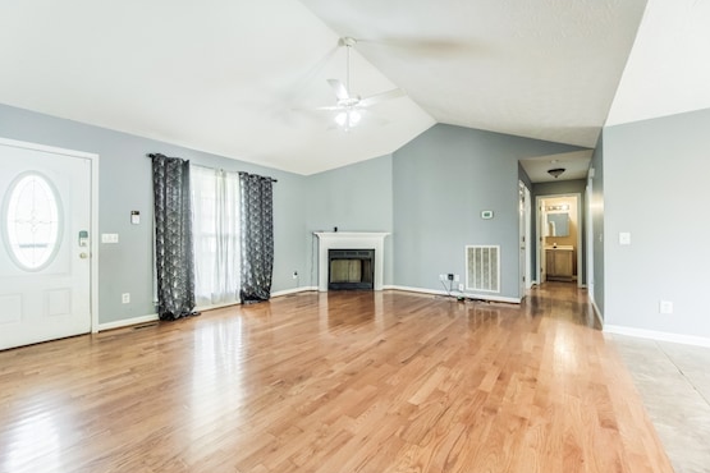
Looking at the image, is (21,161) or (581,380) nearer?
(581,380)

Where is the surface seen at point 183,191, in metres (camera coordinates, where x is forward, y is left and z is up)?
(4.41, 2.42, 0.64)

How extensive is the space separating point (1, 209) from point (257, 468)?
3.63 m

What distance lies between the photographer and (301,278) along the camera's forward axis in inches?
255

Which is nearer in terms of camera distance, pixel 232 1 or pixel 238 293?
pixel 232 1

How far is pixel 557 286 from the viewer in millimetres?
6956

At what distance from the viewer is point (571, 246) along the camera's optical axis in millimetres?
8075

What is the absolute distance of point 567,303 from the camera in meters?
5.25

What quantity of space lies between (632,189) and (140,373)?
5.16 m

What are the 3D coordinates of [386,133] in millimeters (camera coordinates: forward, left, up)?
(5568, -554, 1816)

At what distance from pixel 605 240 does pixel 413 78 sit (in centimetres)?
289

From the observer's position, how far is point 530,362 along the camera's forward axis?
285 cm

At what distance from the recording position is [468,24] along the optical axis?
2400 millimetres

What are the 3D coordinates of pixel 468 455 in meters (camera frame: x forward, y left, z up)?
(1.66, -0.57, -1.11)

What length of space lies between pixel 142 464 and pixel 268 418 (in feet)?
2.12

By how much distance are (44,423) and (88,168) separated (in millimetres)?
2819

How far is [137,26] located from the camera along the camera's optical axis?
247cm

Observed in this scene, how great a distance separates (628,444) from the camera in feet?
5.76

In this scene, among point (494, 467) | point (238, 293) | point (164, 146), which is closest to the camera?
point (494, 467)

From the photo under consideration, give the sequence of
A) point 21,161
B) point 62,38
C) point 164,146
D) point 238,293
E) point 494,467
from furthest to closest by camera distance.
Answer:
point 238,293
point 164,146
point 21,161
point 62,38
point 494,467

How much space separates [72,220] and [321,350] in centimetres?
314

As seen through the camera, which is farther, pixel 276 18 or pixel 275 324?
pixel 275 324

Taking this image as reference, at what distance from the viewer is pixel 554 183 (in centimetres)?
737
